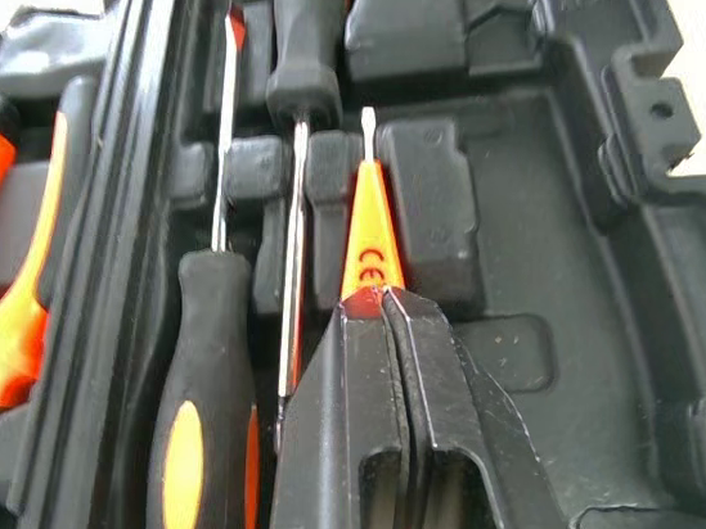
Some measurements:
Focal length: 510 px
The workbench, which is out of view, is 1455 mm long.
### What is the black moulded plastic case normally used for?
It is used for storing and carrying tools.

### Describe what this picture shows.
A dark gripper is over a small orange screwdriver in a black moulded toolbox, with black-handled screwdrivers beside it.

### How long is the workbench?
1455 mm

### What's the depth of the point at x=470, y=204 in this frame? Reply in plain English.
It's 12.4cm away.

### I'd like the distance from the camera to the small orange screwdriver at x=371, y=234. Reply in plain English.
About 12.2cm from the camera.

### Which lies at a shorter distance from the camera: the point at x=628, y=480 or the point at x=102, y=233? Reply in plain English.
The point at x=628, y=480, by the look of it.

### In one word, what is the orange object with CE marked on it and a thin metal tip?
Screwdriver

